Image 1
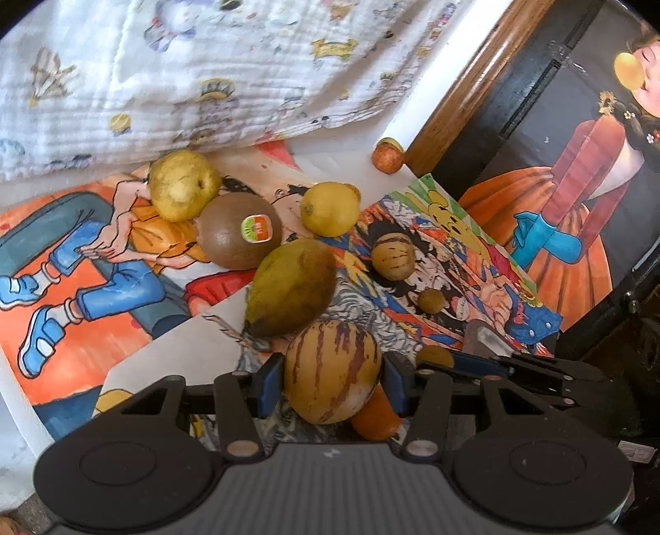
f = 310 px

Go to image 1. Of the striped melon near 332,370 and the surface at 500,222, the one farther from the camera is the surface at 500,222.
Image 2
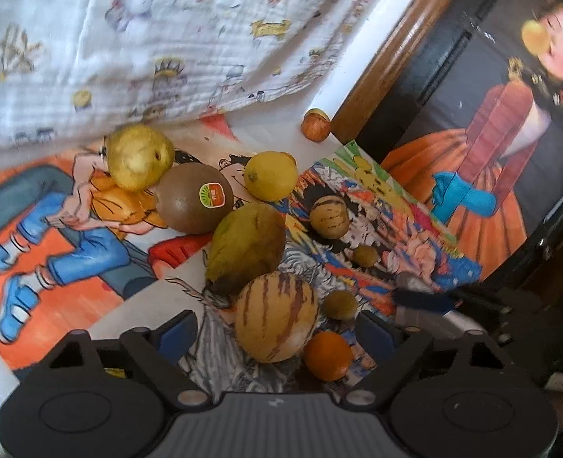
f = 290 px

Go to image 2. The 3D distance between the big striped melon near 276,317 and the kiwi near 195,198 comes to 9.5 centimetres.
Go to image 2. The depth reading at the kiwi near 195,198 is 18.5 centimetres.
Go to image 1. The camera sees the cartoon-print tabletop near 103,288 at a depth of 13.7 centimetres.
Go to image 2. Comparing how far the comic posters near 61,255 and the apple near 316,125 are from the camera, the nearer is the comic posters.
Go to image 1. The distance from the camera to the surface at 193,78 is 15.6 centimetres.
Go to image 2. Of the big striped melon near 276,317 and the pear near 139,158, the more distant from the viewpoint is the pear.
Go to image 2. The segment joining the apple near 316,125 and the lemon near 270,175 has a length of 33.7 centimetres.
